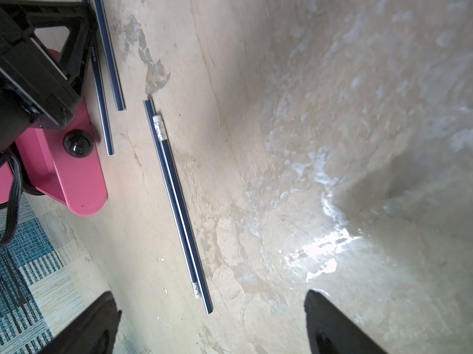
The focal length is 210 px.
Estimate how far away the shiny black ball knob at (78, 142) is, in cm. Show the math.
True size: about 3.0 cm
Edges: (78, 129), (78, 157)
Size in the image = 157 - 129 = 28 px
Depth = focal length * true size / size in the image = 210 * 3.0 / 28 = 22.5 cm
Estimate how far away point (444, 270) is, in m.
0.096
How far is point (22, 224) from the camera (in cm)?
78.1
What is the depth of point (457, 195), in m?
0.086
